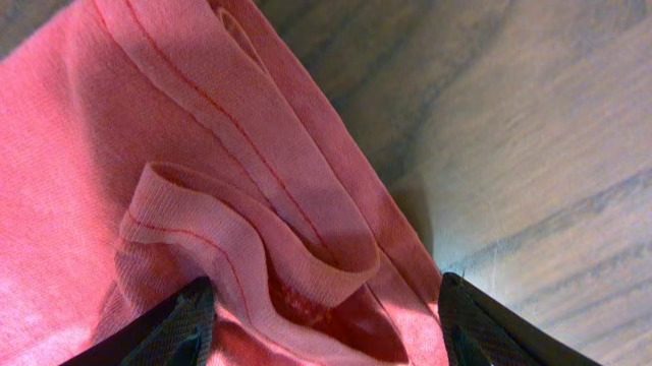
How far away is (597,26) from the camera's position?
0.287 ft

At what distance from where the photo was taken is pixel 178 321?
74 mm

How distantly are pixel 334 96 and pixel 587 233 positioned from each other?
90 mm

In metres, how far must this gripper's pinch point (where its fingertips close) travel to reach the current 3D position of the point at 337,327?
0.012

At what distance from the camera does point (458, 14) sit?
8.5cm

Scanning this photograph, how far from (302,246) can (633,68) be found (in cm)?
10.4

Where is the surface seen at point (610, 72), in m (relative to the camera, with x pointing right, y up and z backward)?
(0.080, 0.030, -0.091)

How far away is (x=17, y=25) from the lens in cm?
7.9

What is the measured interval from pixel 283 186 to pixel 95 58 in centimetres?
5.5

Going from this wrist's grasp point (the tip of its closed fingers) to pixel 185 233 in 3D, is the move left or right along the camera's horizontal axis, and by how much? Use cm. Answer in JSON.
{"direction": "left", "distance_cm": 3.7}

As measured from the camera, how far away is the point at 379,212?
0.094m

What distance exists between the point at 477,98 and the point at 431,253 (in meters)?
0.047

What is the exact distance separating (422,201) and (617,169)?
0.198ft

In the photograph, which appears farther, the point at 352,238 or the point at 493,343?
the point at 352,238

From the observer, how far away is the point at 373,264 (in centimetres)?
9.4

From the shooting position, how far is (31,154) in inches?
3.34

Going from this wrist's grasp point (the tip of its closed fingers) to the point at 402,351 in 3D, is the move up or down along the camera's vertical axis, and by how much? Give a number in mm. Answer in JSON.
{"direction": "down", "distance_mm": 19}

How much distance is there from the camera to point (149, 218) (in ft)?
0.284

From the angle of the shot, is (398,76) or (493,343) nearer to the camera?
(493,343)

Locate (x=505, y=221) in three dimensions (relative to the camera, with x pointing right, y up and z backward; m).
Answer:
(0.055, -0.012, -0.100)

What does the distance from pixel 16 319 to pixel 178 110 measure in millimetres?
79

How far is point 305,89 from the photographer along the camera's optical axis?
3.35 inches

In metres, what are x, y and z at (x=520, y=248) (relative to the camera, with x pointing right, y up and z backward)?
(0.062, -0.021, -0.102)

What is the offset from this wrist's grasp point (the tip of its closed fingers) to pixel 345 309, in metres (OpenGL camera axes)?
(0.007, -0.004, -0.004)

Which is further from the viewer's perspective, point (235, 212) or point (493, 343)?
point (235, 212)
